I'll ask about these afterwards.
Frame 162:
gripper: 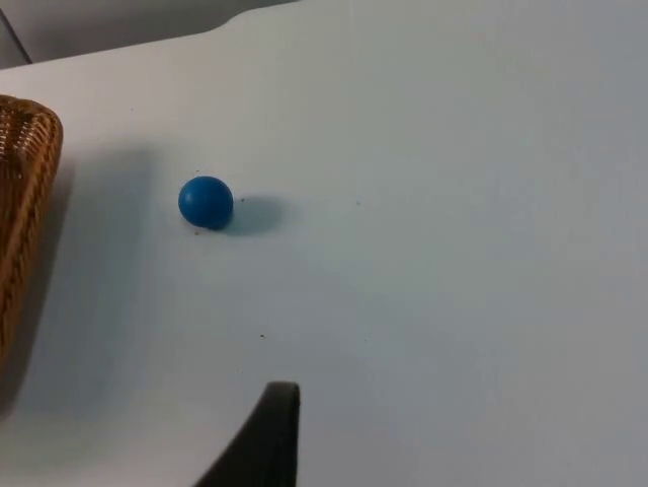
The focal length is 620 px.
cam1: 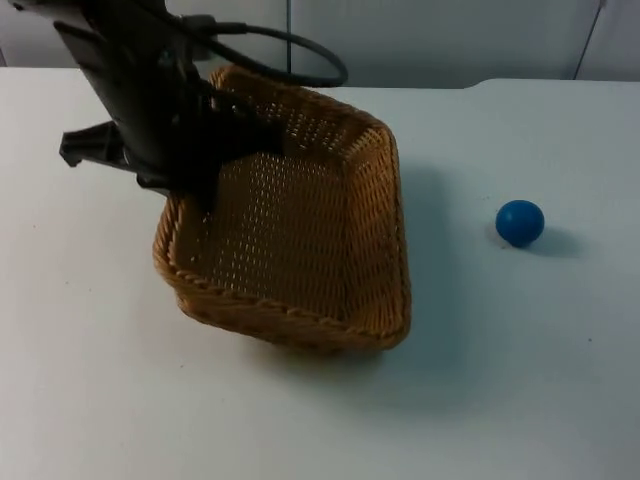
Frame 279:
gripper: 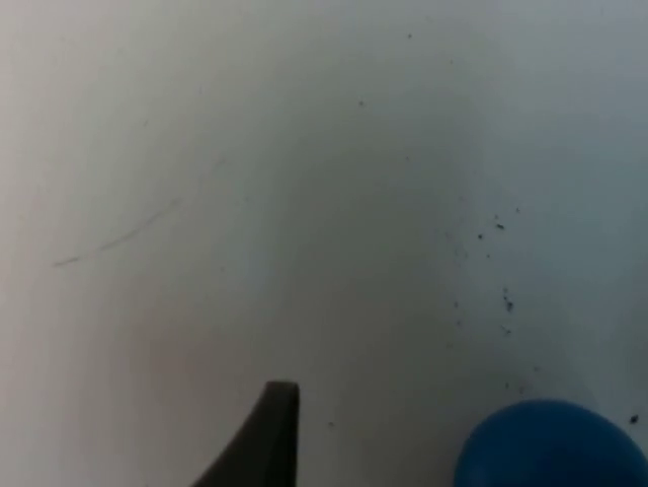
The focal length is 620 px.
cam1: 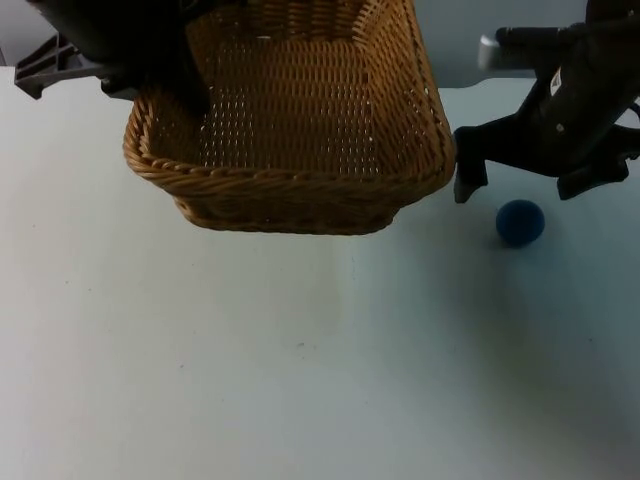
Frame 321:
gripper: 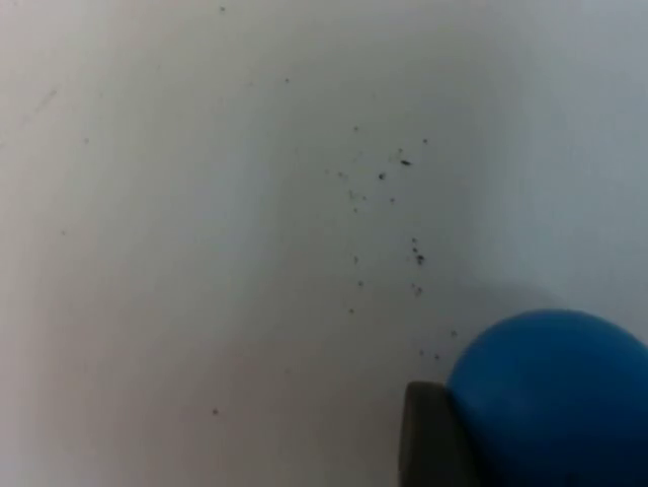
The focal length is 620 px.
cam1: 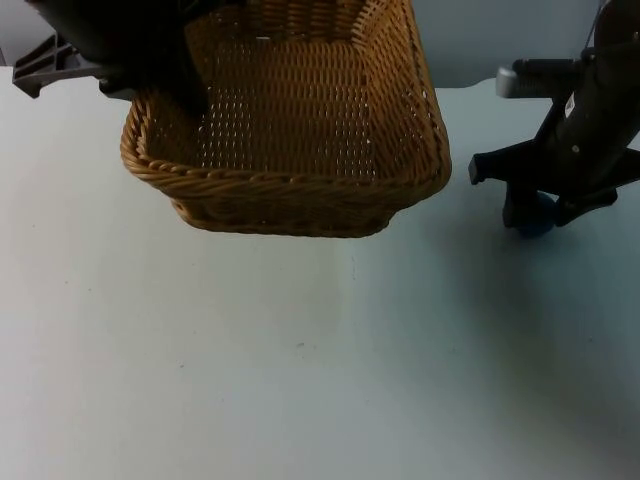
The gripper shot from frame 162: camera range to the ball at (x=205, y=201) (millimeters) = 480
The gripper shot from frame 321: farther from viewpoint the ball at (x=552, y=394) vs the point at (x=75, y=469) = point at (x=75, y=469)
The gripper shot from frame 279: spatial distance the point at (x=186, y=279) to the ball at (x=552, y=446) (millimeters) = 93
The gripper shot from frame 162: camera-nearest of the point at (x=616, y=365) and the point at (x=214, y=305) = point at (x=616, y=365)
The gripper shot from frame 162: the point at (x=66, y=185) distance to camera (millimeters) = 570
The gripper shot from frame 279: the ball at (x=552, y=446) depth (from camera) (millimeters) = 121
